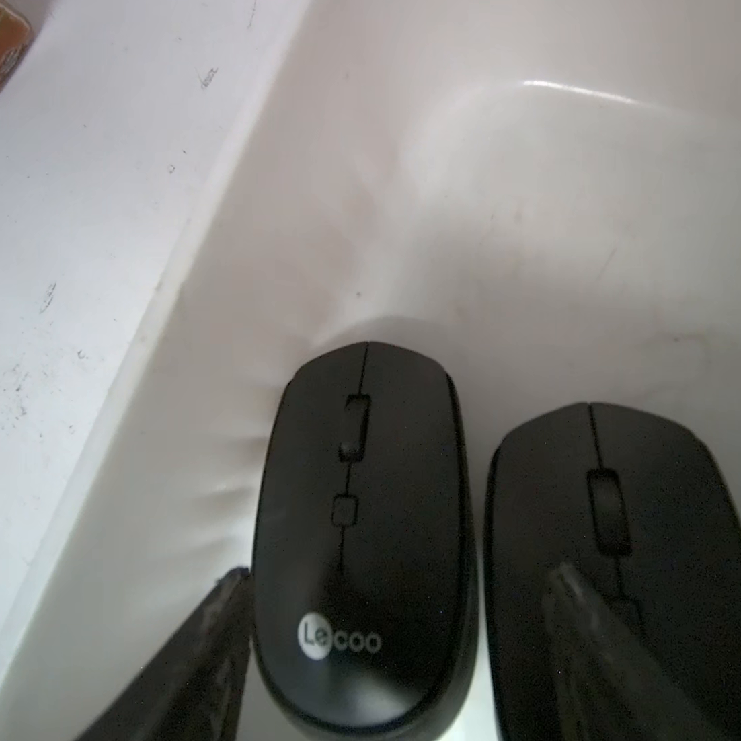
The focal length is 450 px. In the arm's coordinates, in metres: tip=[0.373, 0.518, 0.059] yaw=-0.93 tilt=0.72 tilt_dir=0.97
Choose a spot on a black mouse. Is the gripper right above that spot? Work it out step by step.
Black mouse: pixel (364, 495)
Where the gripper would land: (415, 576)
Gap right in the picture: about -0.014 m
Gap up in the picture: about 0.017 m
Picture right, in the arm's axes = (cos(yaw), sin(yaw)) = (cos(-0.93), sin(-0.93)) = (0.598, -0.802)
Picture up, in the arm's axes = (-sin(yaw), cos(yaw)) = (0.802, 0.598)
Move = gap right * picture right + gap up * picture up = -0.014 * (0.598, -0.802) + 0.017 * (0.802, 0.598) = (0.005, 0.021) m
Target = tip + move = (0.373, 0.518) + (0.005, 0.021) = (0.378, 0.539) m
Distance to move = sqrt(0.005^2 + 0.021^2) = 0.022 m
Lined up (within 0.02 m)? 0.022 >= 0.02, so no
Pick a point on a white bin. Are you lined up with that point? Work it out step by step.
White bin: pixel (596, 179)
Where the gripper would land: (415, 576)
Gap right in the picture: about 0.050 m
Gap up in the picture: about 0.100 m
Picture right, in the arm's axes = (cos(yaw), sin(yaw)) = (cos(-0.93), sin(-0.93)) = (0.598, -0.802)
Picture up, in the arm's axes = (-sin(yaw), cos(yaw)) = (0.802, 0.598)
Move = gap right * picture right + gap up * picture up = 0.050 * (0.598, -0.802) + 0.100 * (0.802, 0.598) = (0.110, 0.020) m
Target = tip + move = (0.373, 0.518) + (0.110, 0.020) = (0.483, 0.538) m
Distance to move = sqrt(0.110^2 + 0.020^2) = 0.112 m
Lined up (within 0.02 m)? 0.112 >= 0.02, so no
